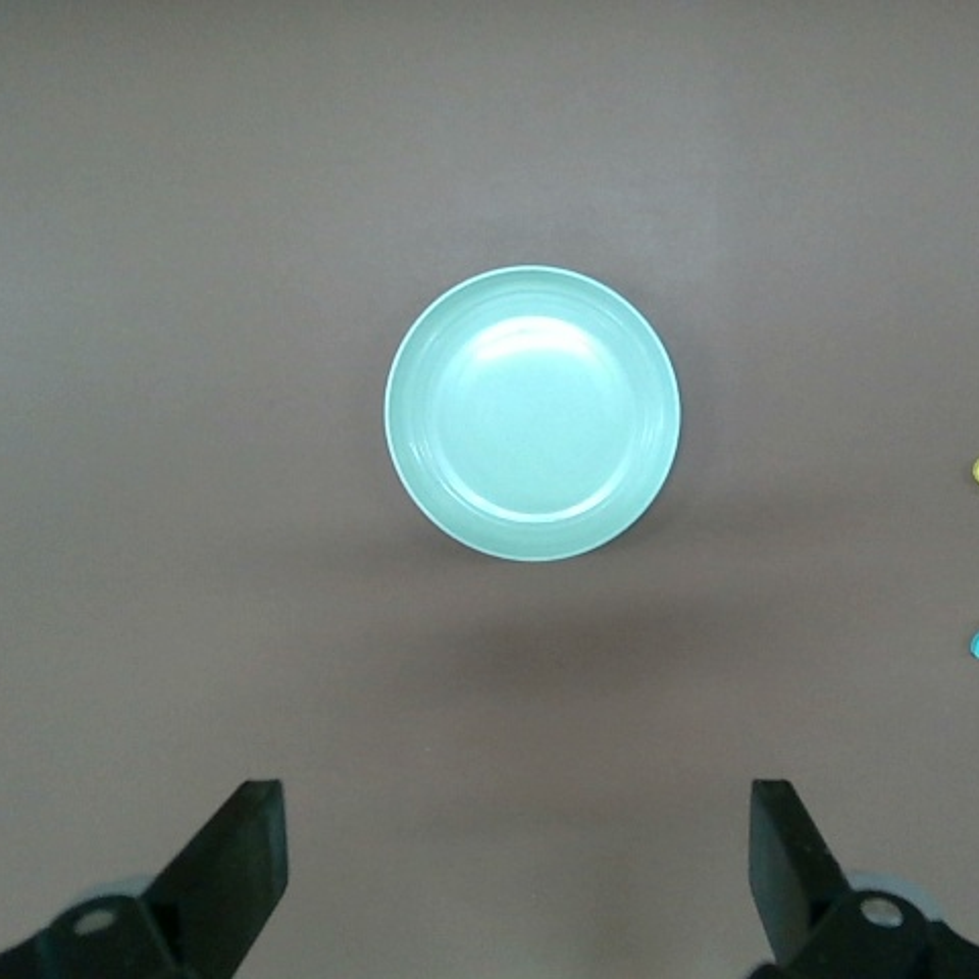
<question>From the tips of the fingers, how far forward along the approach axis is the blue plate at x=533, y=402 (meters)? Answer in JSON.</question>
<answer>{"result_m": 0.390}</answer>
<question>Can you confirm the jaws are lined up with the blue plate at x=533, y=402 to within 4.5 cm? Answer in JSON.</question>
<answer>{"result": false}</answer>
